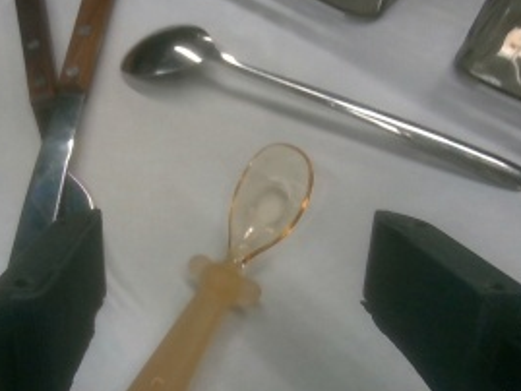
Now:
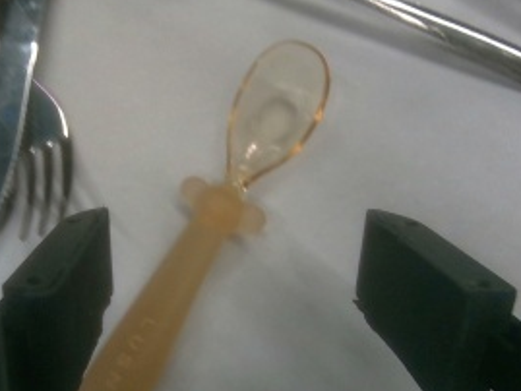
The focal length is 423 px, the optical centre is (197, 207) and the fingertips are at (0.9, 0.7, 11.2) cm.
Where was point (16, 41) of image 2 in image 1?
[56, 141]
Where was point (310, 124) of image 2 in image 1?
[299, 210]
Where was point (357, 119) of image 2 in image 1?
[339, 206]
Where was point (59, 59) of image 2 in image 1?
[89, 154]
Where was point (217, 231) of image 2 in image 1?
[220, 301]
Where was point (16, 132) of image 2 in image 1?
[52, 216]
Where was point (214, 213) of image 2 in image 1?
[216, 286]
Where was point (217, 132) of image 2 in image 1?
[220, 218]
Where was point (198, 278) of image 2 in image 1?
[203, 342]
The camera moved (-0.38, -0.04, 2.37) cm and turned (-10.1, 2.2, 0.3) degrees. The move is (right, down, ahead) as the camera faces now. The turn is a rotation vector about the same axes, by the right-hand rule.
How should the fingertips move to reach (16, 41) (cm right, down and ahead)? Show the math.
In image 1: (56, 141)
Lens distortion: small, but the parallax is too slight for a reliable depth
Estimated depth ≈ 15.0 cm
Right of the camera = (x - centre x) · depth / focal length = (16 - 197) · 15.0 / 423 = -6.4 cm
Down from the camera = (y - centre y) · depth / focal length = (41 - 207) · 15.0 / 423 = -5.9 cm
Offset = (right, down, depth) - fingertips = (-6.4, -5.9, 15.0) - (0.9, 0.7, 11.2) = (-7.3, -6.6, 3.8) cm
If I closed now, would that point be between the fingertips? no
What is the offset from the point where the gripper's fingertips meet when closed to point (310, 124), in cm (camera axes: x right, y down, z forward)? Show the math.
In image 1: (299, 210)
Lens distortion: small
With the camera's turn undone = (299, 210) rotated by (10.1, -2.2, -0.3) degrees = (283, 135)
Parallax in x = 283 - 310 = -27 px
Pixels from centre = 283 - 197 = 86 px
Depth = (focal length · move right - pixels from centre · move ahead) / parallax = (423 · (-0.38) - 86 · 2.37) / (-27) = (-160.74 - 203.82) / (-27) = -364.56 / (-27) = 13.5 cm
Right of the camera = (x - centre x) · depth / focal length = (310 - 197) · 13.5 / 423 = 3.6 cm
Down from the camera = (y - centre y) · depth / focal length = (124 - 207) · 13.5 / 423 = -2.6 cm
Offset = (right, down, depth) - fingertips = (3.6, -2.6, 13.5) - (0.9, 0.7, 11.2) = (2.7, -3.3, 2.3) cm
If I closed now, would that point be between the fingertips? no
